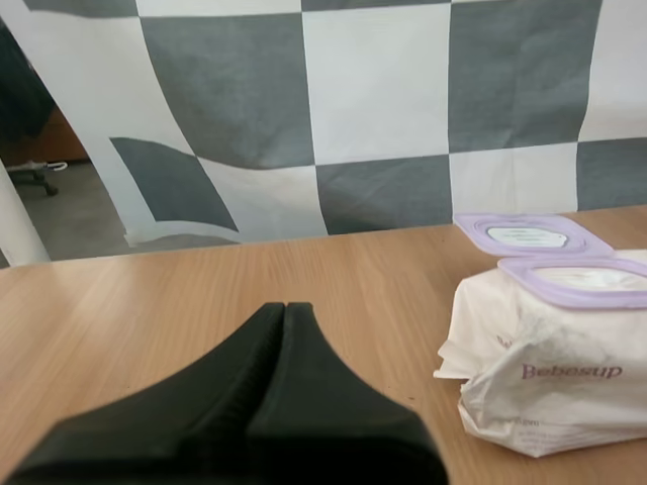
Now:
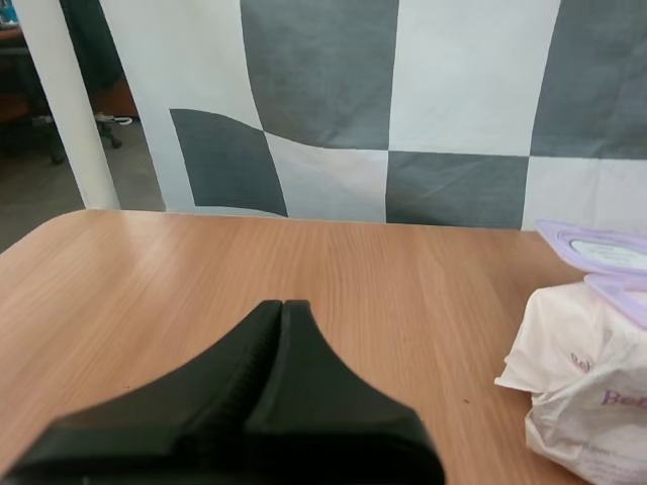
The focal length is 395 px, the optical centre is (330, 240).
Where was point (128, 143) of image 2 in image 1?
[64, 189]
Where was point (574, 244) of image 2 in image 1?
[490, 231]
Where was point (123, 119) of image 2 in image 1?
[58, 164]
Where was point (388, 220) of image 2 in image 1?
[328, 231]
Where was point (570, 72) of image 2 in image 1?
[471, 72]
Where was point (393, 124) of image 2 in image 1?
[316, 140]
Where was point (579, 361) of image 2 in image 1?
[504, 341]
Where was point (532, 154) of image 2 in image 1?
[450, 151]
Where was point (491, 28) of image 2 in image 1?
[393, 40]
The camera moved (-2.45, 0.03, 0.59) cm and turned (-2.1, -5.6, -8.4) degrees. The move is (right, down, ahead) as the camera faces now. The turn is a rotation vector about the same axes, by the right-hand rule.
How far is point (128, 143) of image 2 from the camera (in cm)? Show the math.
Same point in image 1: (64, 189)
Lens distortion: small
Without the rotation = (64, 189) rotated by (2.1, 5.6, 8.4) degrees = (126, 144)
Parallax in x = 126 - 128 = -2 px, too small to triangulate
Depth by eye: about 272.7 cm
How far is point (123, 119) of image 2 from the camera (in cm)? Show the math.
Same point in image 1: (58, 164)
Lens distortion: small
Without the rotation = (58, 164) rotated by (2.1, 5.6, 8.4) degrees = (123, 119)
Parallax in x = 123 - 123 = 0 px, too small to triangulate
Depth by eye: about 305.3 cm
